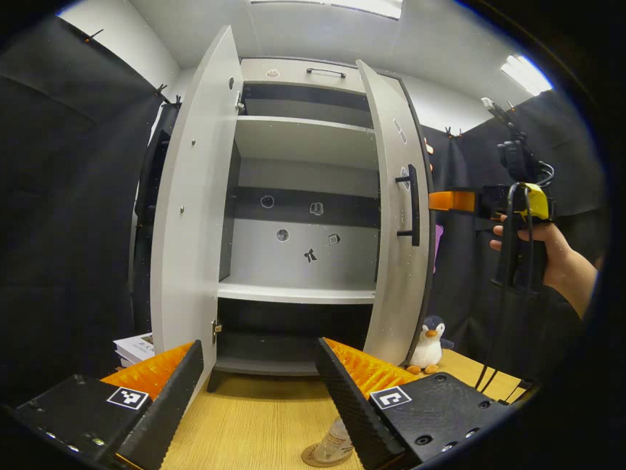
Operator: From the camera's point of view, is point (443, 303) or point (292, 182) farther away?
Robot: point (443, 303)
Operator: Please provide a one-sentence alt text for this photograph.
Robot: A fisheye view from a gripper faces an open, pale cabinet with empty shelves, while a person's hand holds another device at the right.
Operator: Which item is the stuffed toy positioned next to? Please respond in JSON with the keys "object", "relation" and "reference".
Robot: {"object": "stuffed toy", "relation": "next to", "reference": "cabinet"}
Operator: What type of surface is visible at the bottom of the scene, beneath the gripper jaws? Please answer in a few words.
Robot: A light wood-grain surface
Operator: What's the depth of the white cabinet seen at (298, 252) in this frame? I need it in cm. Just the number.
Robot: 71.6
